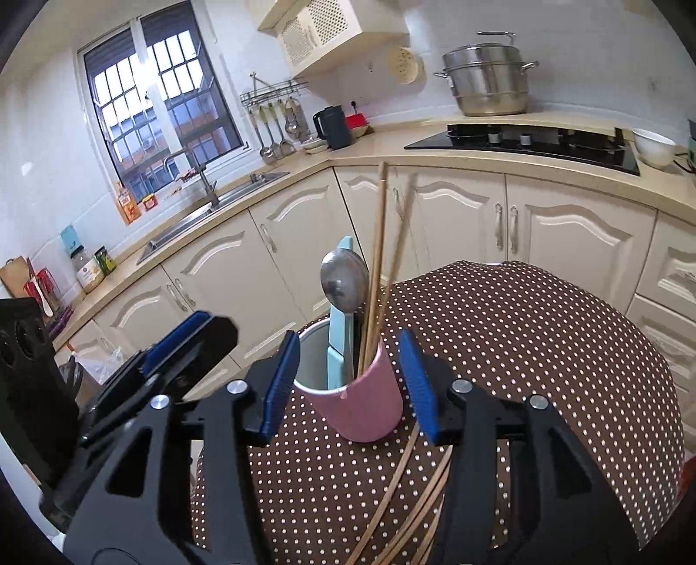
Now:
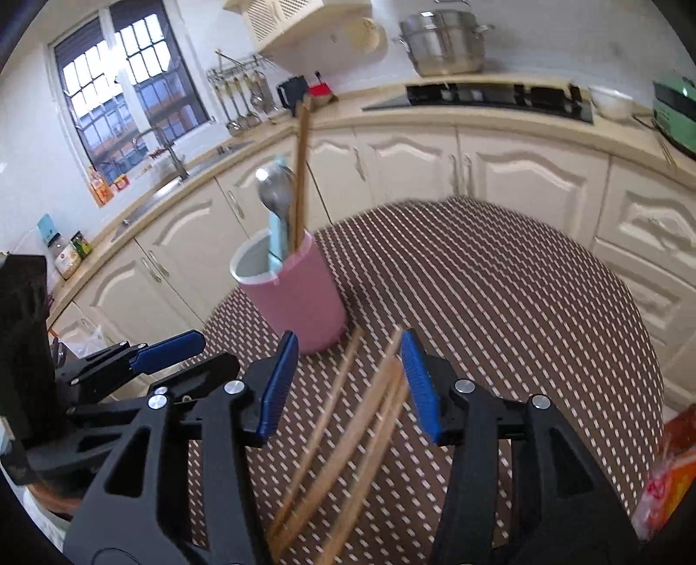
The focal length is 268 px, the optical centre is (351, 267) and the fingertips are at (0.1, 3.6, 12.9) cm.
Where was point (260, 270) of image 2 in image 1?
[322, 373]
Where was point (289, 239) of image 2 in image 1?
[354, 335]
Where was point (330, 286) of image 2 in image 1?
[395, 384]
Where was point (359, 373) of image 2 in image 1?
[417, 468]
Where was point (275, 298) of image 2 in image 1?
[339, 409]
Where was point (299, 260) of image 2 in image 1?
[368, 371]
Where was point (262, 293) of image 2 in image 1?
[326, 404]
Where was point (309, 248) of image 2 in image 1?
[378, 360]
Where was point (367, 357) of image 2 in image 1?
[426, 453]
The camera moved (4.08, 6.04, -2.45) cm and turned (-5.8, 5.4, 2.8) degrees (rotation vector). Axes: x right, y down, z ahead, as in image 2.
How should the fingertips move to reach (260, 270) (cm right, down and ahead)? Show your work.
In image 1: (322, 373)
Lens distortion: too large to triangulate
Depth by eye ≈ 26.1 cm
Right of the camera ≈ -9.3 cm
Down from the camera ≈ 0.3 cm
From the fingertips = (right, down, depth) − fingertips = (-9.3, 0.3, 26.1) − (0.1, 3.6, 12.9) = (-9.4, -3.3, 13.2) cm
Between the fingers? no
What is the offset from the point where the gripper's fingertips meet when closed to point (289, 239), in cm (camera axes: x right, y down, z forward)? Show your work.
In image 1: (354, 335)
Lens distortion: small
Corrected for the turn = (354, 335) rotated by (5.8, -5.4, -2.8) degrees = (331, 307)
Parallax in y = 307 − 239 = 68 px
Pixels from centre = 307 − 267 = 40 px
Depth = (focal length × move down − pixels from centre × move ahead) / parallax = (268 × 6.04 − 40 × (-2.45)) / 68 = (1618.72 − (-98)) / 68 = 1716.72 / 68 = 25.2 cm
Right of the camera = (x − centre x) × depth / focal length = (289 − 351) × 25.2 / 268 = -5.8 cm
Down from the camera = (y − centre y) × depth / focal length = (239 − 267) × 25.2 / 268 = -2.6 cm
From the fingertips = (right, down, depth) − fingertips = (-5.8, -2.6, 25.2) − (0.1, 3.6, 12.9) = (-5.9, -6.2, 12.3) cm
Between the fingers? no
